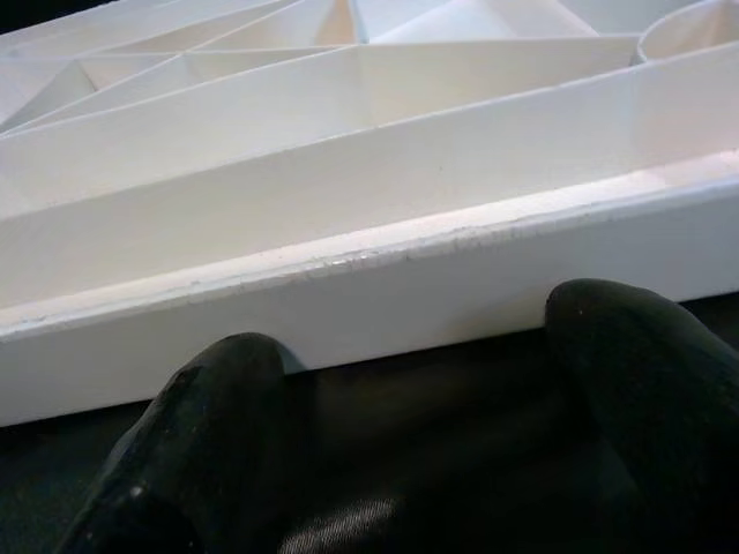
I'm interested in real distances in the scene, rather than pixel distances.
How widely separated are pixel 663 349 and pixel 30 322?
0.364 ft

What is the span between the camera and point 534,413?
0.095 metres

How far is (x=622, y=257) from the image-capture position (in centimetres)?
9.0

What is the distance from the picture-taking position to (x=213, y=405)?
2.75 inches

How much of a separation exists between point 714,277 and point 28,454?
0.158 meters

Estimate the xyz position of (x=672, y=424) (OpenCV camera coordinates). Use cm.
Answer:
(4.0, 2.0, 6.2)

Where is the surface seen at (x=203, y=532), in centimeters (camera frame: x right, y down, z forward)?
(-2.1, 3.4, 6.0)

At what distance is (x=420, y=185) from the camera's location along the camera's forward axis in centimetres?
9.0

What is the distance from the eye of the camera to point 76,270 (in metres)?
0.099

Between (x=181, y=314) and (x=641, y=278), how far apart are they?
9.1 cm

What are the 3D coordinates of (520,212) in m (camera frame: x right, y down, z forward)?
(0.028, -0.011, 0.088)

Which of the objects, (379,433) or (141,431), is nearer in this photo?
(141,431)

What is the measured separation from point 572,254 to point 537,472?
0.140 feet

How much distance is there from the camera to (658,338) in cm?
6.9

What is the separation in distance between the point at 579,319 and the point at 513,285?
1.4 centimetres

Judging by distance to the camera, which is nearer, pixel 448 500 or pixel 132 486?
pixel 132 486

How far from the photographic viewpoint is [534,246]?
86mm

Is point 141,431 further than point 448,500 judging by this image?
No

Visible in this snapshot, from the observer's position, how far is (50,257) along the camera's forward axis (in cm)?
9.7

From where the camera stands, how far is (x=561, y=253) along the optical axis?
0.088m

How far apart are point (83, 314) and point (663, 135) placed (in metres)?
0.114
